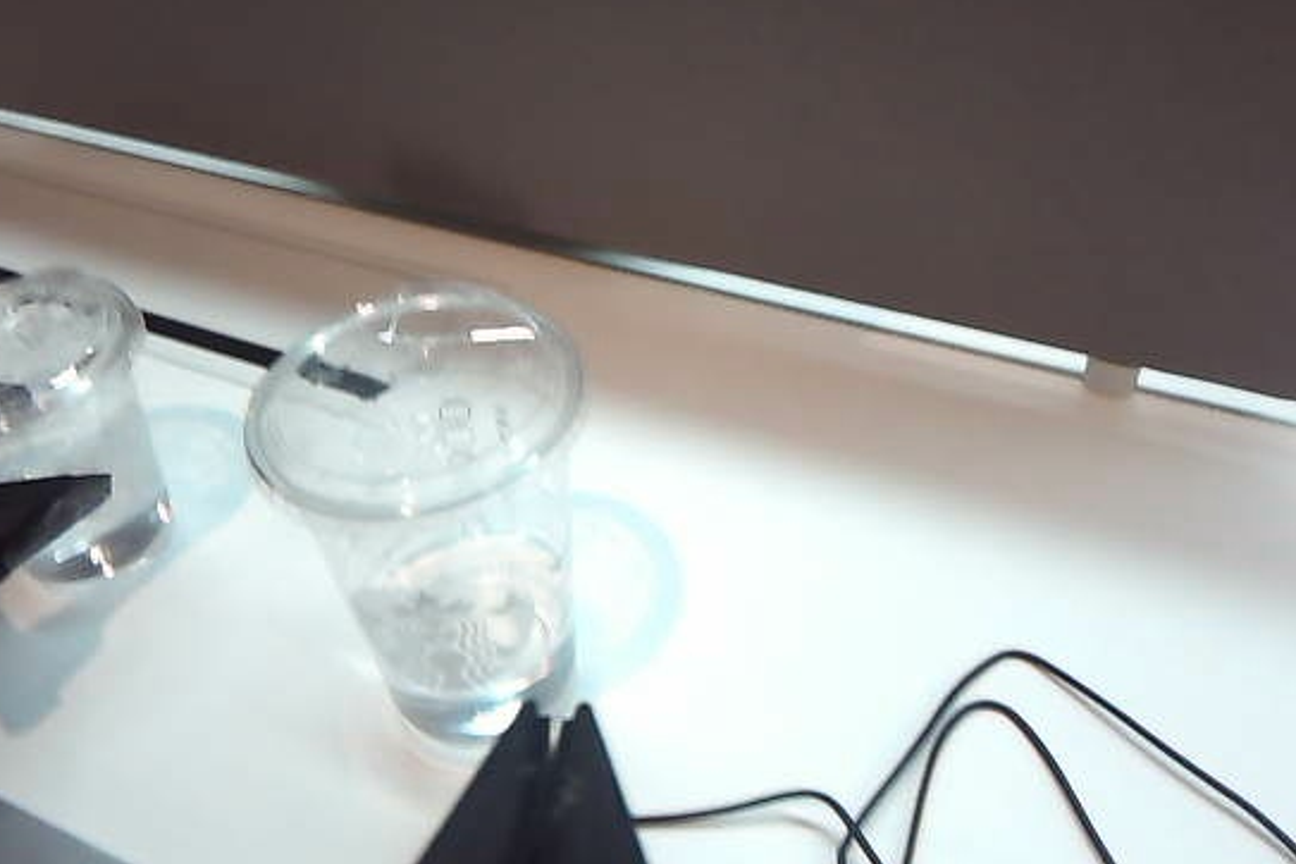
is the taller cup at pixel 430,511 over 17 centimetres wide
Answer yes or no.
no
